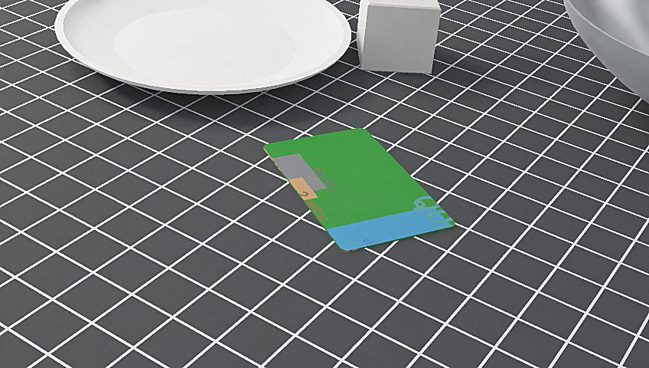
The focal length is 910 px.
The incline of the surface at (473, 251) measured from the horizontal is 0°.
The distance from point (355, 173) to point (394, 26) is 11 cm.
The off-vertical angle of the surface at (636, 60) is 22°.
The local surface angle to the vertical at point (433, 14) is 0°.
